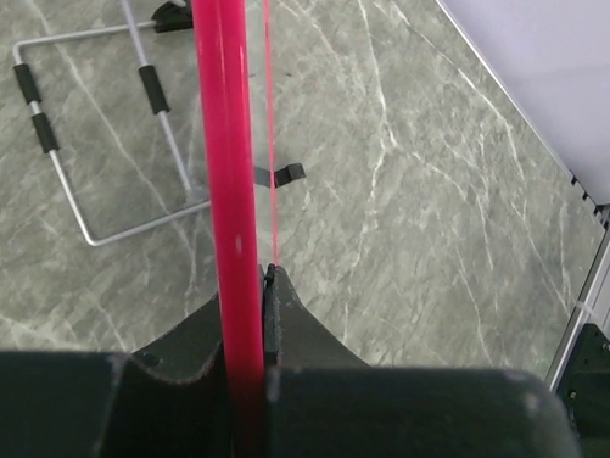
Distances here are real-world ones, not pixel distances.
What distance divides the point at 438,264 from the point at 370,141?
0.144 metres

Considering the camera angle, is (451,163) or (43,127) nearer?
(43,127)

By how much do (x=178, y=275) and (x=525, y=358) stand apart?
15.86 inches

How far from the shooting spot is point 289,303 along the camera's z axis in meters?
0.108

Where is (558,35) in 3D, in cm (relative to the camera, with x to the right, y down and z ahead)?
(29.2, -22.2, 55.2)

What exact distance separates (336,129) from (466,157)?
6.81 inches

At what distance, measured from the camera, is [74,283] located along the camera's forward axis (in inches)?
12.74

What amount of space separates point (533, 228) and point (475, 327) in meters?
0.156

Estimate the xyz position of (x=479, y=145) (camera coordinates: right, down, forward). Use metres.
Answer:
(0.198, -0.095, 0.548)

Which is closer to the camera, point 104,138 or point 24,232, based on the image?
point 24,232

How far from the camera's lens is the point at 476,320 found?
0.512 m

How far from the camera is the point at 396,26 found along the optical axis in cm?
50.6

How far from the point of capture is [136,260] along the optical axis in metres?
0.346

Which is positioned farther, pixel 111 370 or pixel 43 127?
pixel 43 127

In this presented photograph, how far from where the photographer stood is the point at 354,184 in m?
0.454

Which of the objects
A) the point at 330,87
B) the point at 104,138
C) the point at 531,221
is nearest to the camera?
the point at 104,138

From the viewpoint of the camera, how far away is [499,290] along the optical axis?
53.6cm

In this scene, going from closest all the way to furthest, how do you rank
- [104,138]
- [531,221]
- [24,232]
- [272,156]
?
[24,232], [104,138], [272,156], [531,221]

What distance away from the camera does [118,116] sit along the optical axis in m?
0.351

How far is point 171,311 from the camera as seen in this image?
0.355m

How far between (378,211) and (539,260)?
0.244m

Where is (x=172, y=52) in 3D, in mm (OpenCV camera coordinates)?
(-108, -143, 378)

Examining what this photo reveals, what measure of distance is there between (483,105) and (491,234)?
15.2 cm
